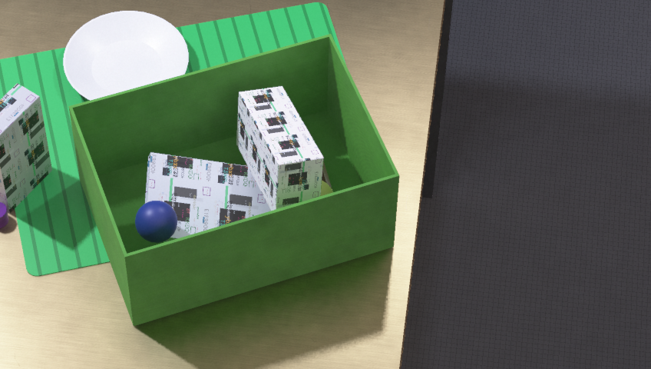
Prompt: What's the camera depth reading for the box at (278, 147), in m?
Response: About 2.56 m

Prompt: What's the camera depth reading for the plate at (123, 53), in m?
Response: About 2.87 m

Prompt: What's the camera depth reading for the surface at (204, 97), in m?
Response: About 2.68 m

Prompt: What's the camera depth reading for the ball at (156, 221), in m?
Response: About 2.54 m

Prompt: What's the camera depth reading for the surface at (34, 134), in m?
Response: About 2.65 m

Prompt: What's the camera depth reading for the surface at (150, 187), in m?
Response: About 2.61 m

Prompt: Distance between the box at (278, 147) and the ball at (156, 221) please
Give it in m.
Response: About 0.19 m

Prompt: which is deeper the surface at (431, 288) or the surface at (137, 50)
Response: The surface at (431, 288)

